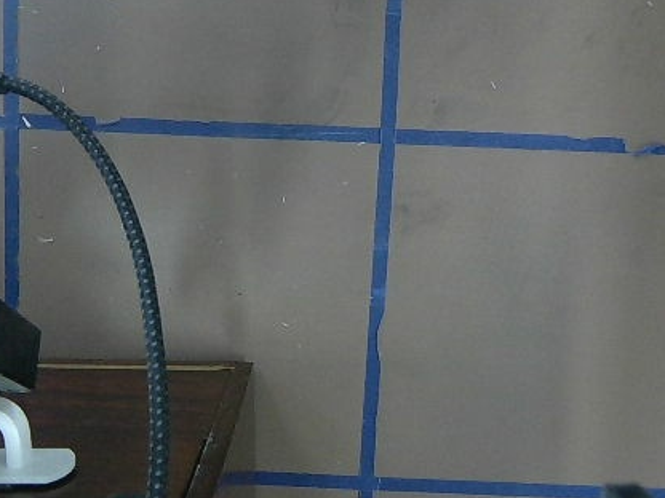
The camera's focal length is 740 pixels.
Operator: Compute the depth of point (563,187) in camera coordinates.
Robot: 0.484 meters
Operator: Point (32,300) is how far from the camera?
Robot: 0.490 meters
Operator: In this picture, how far from the camera is point (207,45)?
Robot: 0.465 meters
